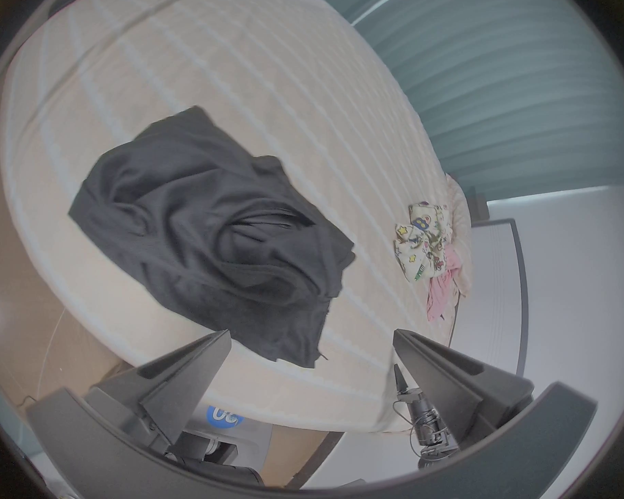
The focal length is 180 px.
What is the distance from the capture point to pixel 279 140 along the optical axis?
0.233 meters

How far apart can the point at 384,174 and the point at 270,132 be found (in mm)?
307

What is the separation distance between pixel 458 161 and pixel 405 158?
1171mm

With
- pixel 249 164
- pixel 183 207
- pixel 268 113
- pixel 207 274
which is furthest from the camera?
pixel 268 113

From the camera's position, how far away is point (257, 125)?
211mm

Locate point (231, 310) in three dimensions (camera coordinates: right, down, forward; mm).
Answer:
(-81, 61, 165)

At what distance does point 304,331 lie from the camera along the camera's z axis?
0.738 ft

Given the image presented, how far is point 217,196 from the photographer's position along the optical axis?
0.143 m

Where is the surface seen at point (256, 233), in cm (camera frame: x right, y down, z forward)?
(-5.4, -1.6, 16.9)

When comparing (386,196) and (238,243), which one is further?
(386,196)

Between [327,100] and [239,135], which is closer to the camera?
[239,135]

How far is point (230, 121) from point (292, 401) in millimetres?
402

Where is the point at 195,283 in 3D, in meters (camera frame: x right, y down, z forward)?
(-0.107, 0.031, 0.144)

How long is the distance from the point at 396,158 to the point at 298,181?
15.80 inches

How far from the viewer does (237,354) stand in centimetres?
17.7

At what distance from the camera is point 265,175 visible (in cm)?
18.9

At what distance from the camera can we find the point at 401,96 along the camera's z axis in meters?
0.681

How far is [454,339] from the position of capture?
76.8 centimetres

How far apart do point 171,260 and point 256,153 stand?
16.7 cm

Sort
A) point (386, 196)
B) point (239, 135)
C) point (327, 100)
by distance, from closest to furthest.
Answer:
point (239, 135)
point (327, 100)
point (386, 196)

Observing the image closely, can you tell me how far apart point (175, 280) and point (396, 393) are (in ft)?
2.052

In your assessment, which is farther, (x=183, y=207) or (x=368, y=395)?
(x=368, y=395)

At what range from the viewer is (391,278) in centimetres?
39.2
